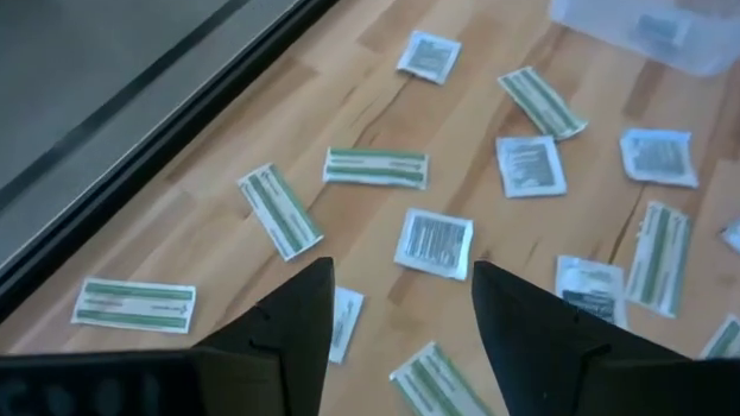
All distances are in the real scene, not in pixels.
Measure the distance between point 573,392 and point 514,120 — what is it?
0.328 m

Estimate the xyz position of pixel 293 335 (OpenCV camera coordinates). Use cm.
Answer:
(-1.3, 2.2, 6.7)

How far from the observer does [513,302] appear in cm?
8.1

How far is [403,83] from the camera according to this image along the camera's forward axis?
377 millimetres

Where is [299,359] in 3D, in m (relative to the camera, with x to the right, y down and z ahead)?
(-0.013, 0.028, 0.072)

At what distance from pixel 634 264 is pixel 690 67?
22.4 cm

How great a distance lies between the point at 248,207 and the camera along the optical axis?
324mm

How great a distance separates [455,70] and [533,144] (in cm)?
10.9

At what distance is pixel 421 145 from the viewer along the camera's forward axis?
13.59 inches

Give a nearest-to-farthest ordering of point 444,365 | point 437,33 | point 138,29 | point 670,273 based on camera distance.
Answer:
point 444,365 < point 670,273 < point 437,33 < point 138,29

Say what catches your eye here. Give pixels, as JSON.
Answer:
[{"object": "clear plastic tub", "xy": [655, 20]}]

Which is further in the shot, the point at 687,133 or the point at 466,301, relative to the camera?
the point at 687,133

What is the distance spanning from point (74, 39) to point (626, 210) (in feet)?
5.715

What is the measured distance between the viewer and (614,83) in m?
0.370

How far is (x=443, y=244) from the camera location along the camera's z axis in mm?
303

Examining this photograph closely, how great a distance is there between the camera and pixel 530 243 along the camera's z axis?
0.992 feet

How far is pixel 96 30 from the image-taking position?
137.8 centimetres

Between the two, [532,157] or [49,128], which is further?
[49,128]
